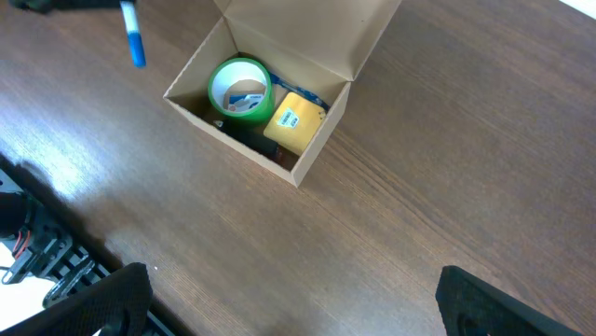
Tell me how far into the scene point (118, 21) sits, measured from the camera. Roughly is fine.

52 centimeters.

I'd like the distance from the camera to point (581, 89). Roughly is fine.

44 centimeters.

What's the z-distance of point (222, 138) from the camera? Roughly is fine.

39 centimeters.

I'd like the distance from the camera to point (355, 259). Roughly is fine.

42 centimeters.

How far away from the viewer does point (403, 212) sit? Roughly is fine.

42 centimeters.

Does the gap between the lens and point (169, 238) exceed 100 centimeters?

Nope.

